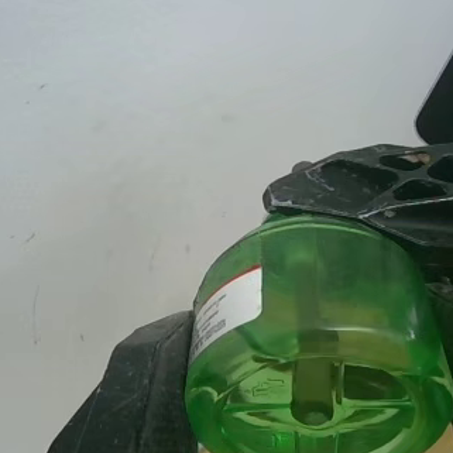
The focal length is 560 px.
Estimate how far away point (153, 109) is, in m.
0.278
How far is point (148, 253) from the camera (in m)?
0.316
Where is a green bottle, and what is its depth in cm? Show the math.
Pixel: (321, 380)
Edge pixels: (191, 348), (441, 348)
Apparent span = 441 - 191 = 250 px
Real span: about 3.7 cm
Distance = focal length * real span / apparent span = 560 * 3.7 / 250 = 8.3 cm
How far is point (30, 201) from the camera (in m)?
0.235
